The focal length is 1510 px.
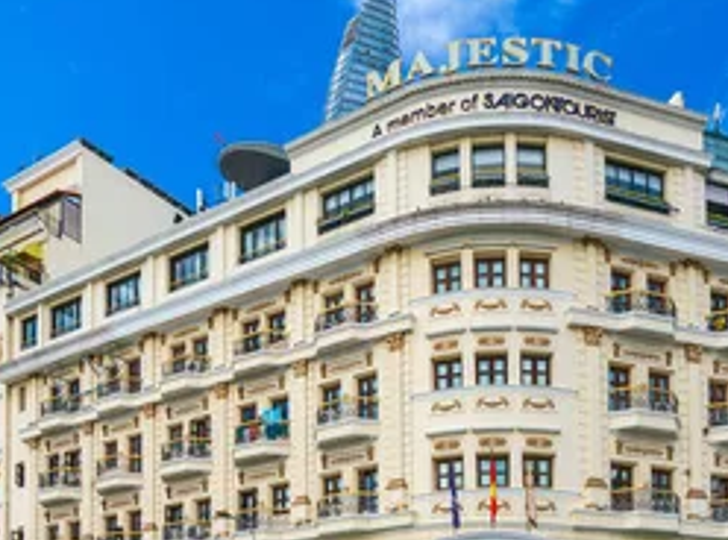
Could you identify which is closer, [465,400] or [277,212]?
[465,400]

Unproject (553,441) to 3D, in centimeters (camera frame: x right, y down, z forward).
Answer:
(573, 521, 4538)

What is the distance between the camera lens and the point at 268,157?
64.7m

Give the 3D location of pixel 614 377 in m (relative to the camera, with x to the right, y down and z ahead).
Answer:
(7.95, 3.40, 47.37)

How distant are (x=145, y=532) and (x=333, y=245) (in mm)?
14787

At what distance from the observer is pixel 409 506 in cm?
4612

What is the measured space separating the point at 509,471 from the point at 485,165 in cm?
965

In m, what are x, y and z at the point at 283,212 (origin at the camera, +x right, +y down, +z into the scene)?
(-2.83, -2.03, 54.43)

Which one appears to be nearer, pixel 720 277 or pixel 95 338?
pixel 720 277

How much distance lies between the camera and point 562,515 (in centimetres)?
4487

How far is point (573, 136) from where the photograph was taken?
4760 cm

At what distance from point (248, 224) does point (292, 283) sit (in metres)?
4.32

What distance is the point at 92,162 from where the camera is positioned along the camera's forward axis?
232 ft

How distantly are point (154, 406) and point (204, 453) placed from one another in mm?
3966

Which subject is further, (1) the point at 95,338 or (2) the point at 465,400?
(1) the point at 95,338

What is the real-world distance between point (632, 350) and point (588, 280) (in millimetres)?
2798

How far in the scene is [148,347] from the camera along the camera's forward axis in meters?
59.6

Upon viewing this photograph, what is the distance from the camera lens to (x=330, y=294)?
51.7 m

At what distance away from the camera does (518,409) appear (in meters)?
45.2

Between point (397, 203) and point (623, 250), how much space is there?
7.44 m

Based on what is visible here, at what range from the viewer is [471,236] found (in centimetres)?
4709
